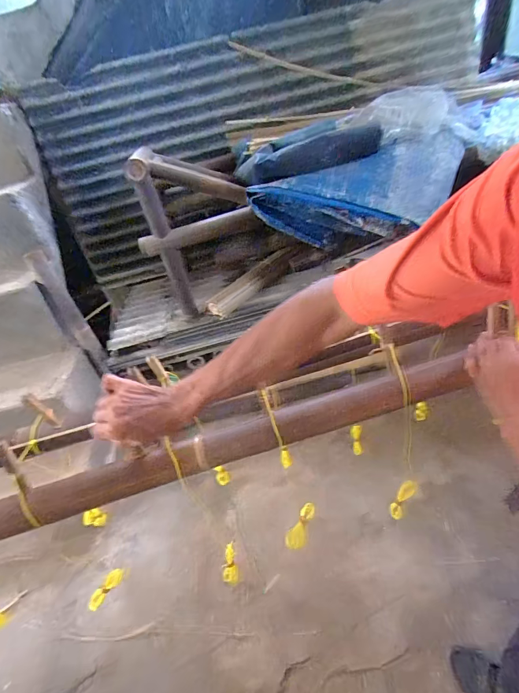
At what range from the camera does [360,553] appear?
1126 millimetres

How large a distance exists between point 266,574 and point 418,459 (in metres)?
0.646

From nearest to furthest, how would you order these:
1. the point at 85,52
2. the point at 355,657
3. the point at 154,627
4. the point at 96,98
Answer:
1. the point at 355,657
2. the point at 154,627
3. the point at 85,52
4. the point at 96,98

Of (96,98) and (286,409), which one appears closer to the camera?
(286,409)

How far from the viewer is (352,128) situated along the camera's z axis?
139.1 cm

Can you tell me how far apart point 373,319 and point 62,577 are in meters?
1.497

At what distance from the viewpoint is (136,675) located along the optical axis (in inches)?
38.89

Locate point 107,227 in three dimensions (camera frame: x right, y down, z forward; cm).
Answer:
(-80.5, -63.1, 187.9)

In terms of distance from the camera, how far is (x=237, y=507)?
1308 millimetres

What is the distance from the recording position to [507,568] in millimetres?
1008

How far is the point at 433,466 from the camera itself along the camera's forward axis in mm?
1243

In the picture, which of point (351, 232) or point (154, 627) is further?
point (351, 232)

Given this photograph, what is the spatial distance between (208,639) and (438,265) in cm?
119.1

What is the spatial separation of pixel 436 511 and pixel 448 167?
1244 millimetres

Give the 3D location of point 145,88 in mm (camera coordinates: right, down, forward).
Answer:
(-506, -1144, 1575)

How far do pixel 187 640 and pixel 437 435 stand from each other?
1030mm

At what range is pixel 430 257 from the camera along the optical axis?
10.77 inches

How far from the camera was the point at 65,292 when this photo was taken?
1458 millimetres

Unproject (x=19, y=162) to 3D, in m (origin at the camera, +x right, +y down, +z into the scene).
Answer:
(-1.020, -0.781, 1.513)

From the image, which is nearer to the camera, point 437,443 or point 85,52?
point 437,443

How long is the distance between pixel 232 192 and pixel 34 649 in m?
1.694

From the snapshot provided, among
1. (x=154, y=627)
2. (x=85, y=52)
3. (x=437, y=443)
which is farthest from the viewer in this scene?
(x=85, y=52)

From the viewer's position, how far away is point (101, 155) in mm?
1757
